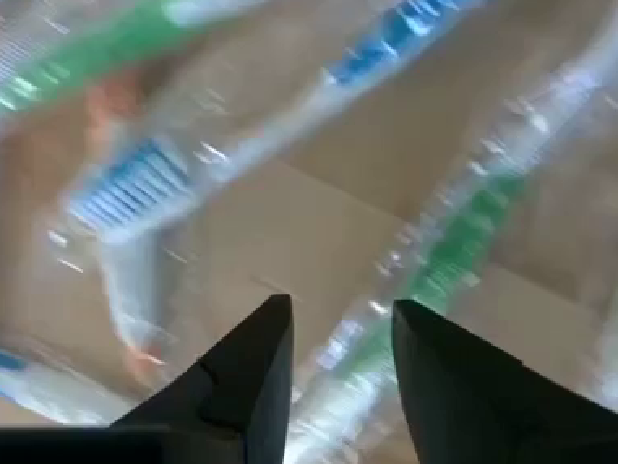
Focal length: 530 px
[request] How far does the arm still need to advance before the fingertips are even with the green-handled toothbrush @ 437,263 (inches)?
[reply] about 0.4 in
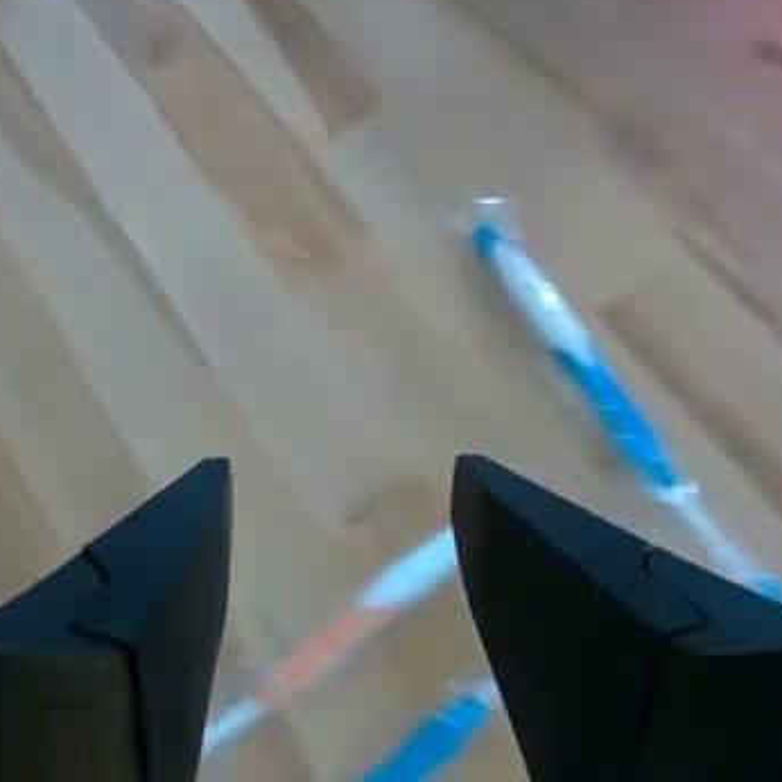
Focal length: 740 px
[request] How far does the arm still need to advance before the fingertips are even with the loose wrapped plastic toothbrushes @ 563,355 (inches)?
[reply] about 6.2 in
